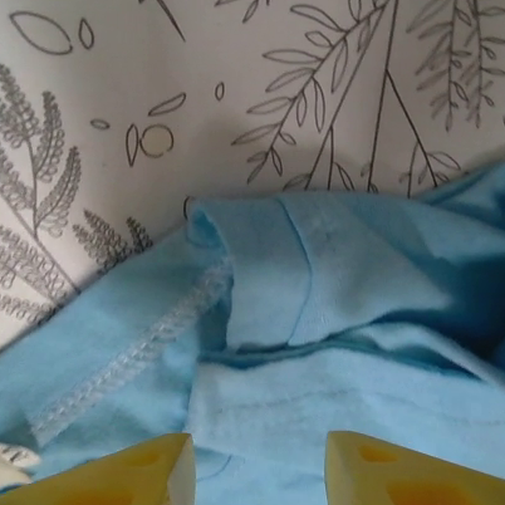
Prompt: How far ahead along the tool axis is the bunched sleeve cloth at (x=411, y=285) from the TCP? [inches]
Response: 1.1 inches

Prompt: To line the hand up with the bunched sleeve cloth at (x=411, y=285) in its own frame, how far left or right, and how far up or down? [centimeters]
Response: 3.3 centimeters to the right; 2.2 centimeters up

